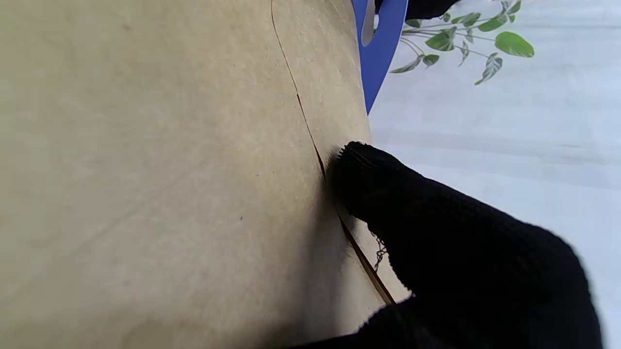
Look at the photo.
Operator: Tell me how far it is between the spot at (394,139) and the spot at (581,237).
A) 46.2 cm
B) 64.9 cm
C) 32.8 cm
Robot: C) 32.8 cm
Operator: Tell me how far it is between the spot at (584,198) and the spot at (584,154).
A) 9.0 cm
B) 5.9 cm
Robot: A) 9.0 cm
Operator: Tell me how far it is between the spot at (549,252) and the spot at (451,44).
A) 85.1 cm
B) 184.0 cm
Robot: A) 85.1 cm
